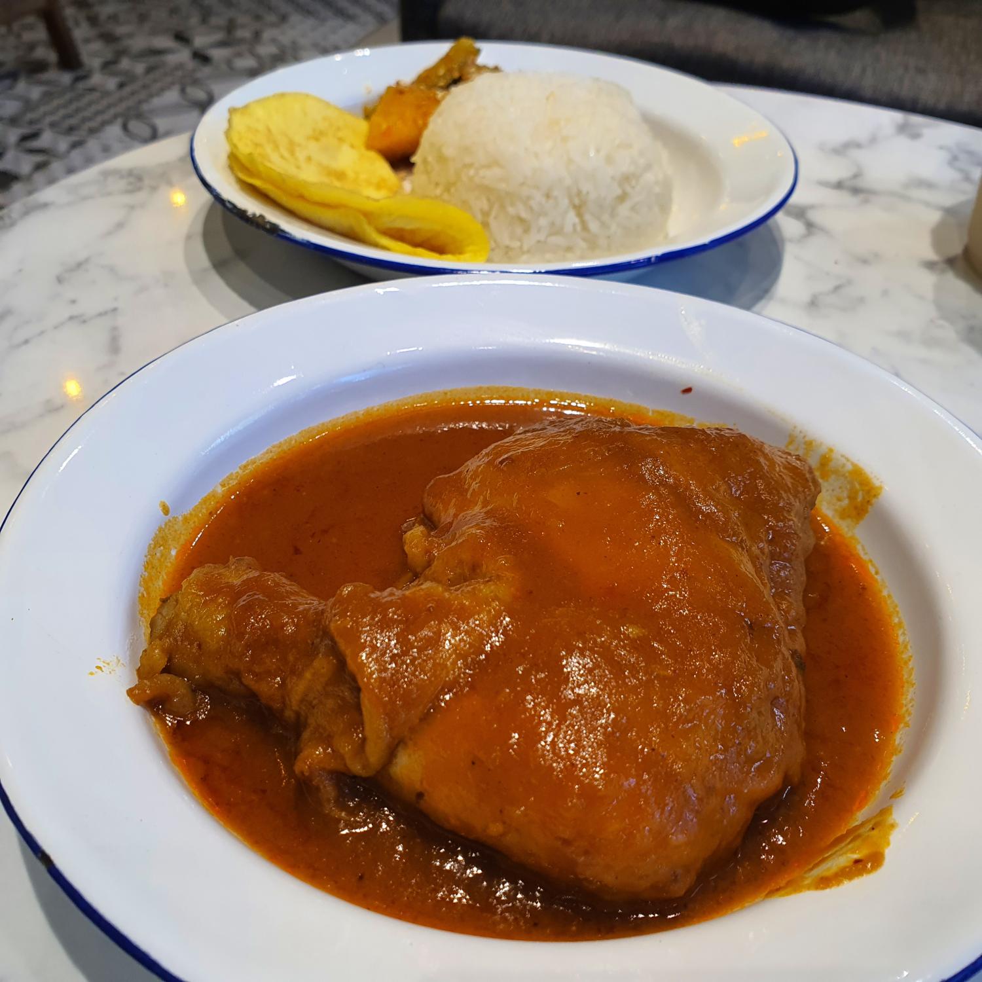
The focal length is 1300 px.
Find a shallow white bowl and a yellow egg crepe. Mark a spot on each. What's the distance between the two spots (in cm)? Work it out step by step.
Shallow white bowl: pixel (672, 105), depth ≈ 54.8 cm
Yellow egg crepe: pixel (342, 179), depth ≈ 50.0 cm
Gap in the image plane ≈ 14.0 cm
Depth gap = 54.8 − 50.0 = 4.8 cm
Distance = √(gap in the image plane² + depth gap²) = √(14.0² + 4.8²) = 14.8 cm
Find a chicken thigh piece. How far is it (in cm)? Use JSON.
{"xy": [548, 649], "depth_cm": 29.2}
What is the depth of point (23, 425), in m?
0.39
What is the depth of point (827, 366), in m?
0.37
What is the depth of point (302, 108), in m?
0.51
